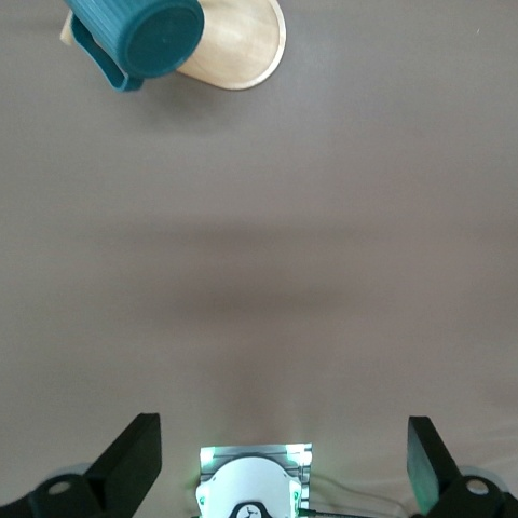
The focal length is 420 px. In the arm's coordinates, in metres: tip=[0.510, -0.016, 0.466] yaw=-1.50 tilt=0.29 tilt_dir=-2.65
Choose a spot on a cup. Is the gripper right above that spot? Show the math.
Cup: at (137, 38)
Where the gripper would land: (265, 197)
Gap right in the image ~ -0.085 m
Gap up in the image ~ 0.166 m
Image right, in the arm's axes = (cos(yaw), sin(yaw)) = (cos(-1.50), sin(-1.50)) = (0.071, -0.997)
Image up, in the arm's axes = (-sin(yaw), cos(yaw)) = (0.997, 0.071)
Move = gap right * image right + gap up * image up = -0.085 * (0.071, -0.997) + 0.166 * (0.997, 0.071) = (0.159, 0.097) m
New position = tip + move = (0.510, -0.016) + (0.159, 0.097) = (0.669, 0.081) m
Distance to move = sqrt(0.159**2 + 0.097**2) = 0.186 m
Lined up (within 0.02 m)? 0.186 >= 0.02, so no
